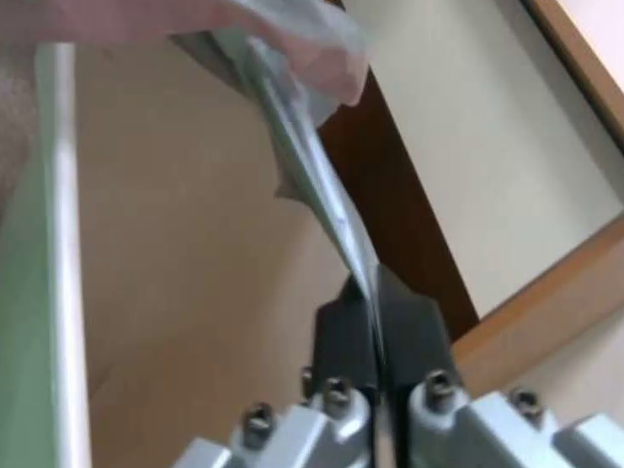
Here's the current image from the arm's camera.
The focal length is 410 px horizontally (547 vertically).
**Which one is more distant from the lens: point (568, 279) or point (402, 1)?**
point (402, 1)

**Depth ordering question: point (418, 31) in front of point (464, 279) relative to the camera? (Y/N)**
N

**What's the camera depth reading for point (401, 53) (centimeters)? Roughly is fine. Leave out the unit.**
45

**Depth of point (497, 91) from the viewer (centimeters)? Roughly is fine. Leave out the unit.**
38

